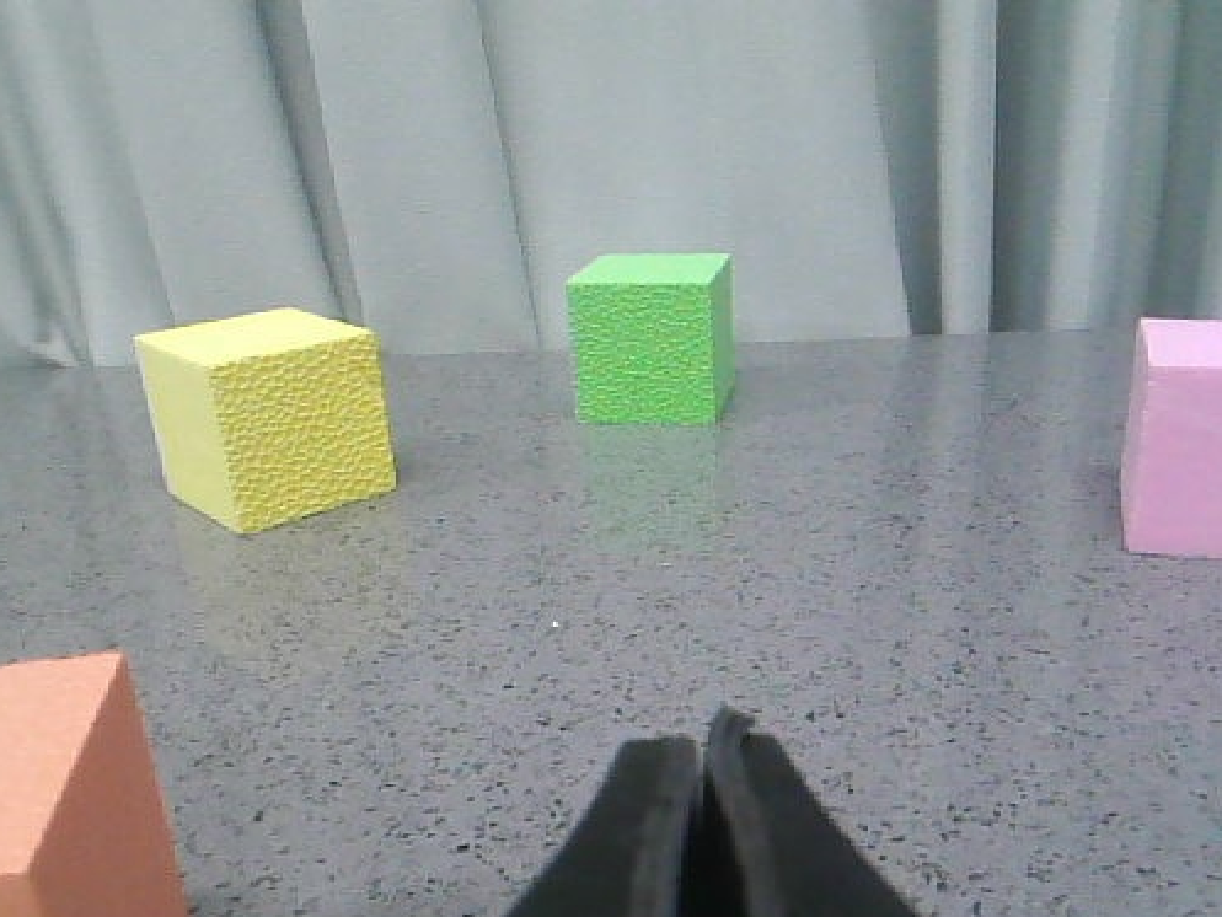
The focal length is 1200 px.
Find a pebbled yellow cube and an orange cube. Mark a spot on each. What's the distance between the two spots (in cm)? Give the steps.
Pebbled yellow cube: pixel (266, 399), depth ≈ 40.3 cm
Orange cube: pixel (47, 910), depth ≈ 15.8 cm
Offset in the image plane ≈ 11.1 cm
Depth offset = 40.3 - 15.8 = 24.5 cm
Total distance = √(offset in the image plane² + depth offset²) = √(11.1² + 24.5²) = 26.9 cm
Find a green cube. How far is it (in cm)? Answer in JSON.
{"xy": [650, 313], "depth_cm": 48.9}
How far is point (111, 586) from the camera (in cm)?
37.8
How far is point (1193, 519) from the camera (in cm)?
36.3
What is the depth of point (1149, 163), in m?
0.629
